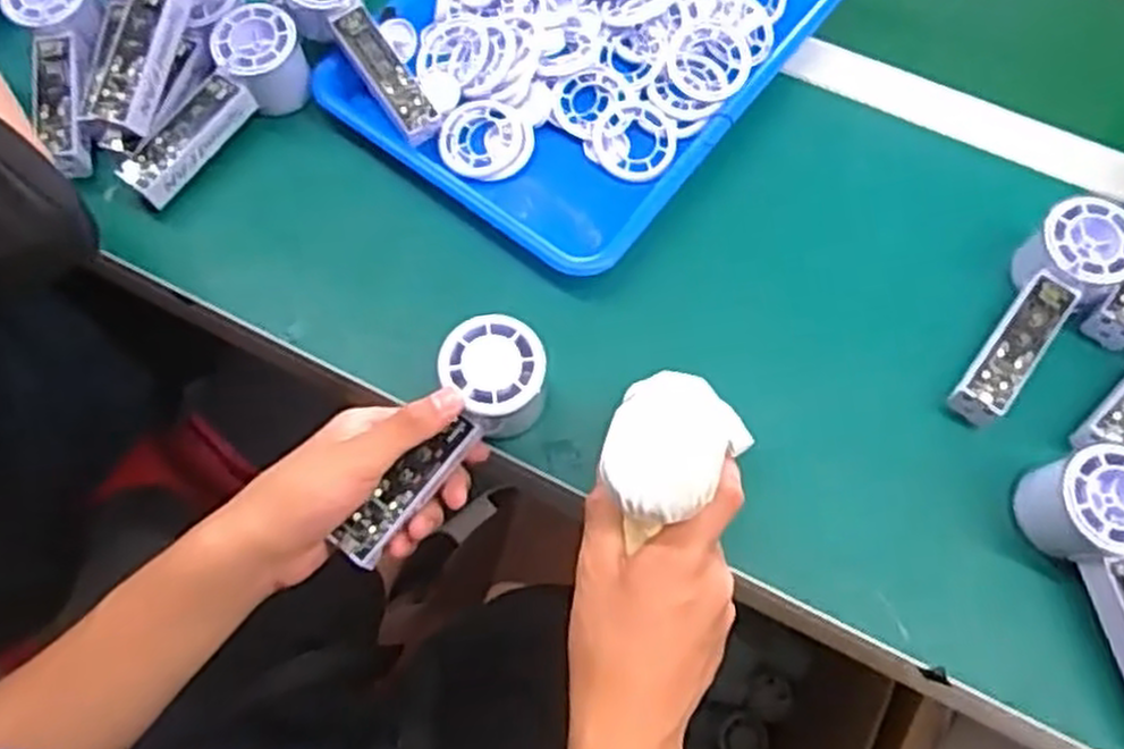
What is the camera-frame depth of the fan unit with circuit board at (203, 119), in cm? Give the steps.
Edges: (294, 20), (128, 187)
True size parallel to the image plane ≈ 16.0 cm
Apparent size = √((294 - 128)² + (187 - 20)²) = 235 px
Focal length ≈ 890 px
Distance = focal length × true size / apparent size = 890 × 16.0 / 235 = 60.6 cm
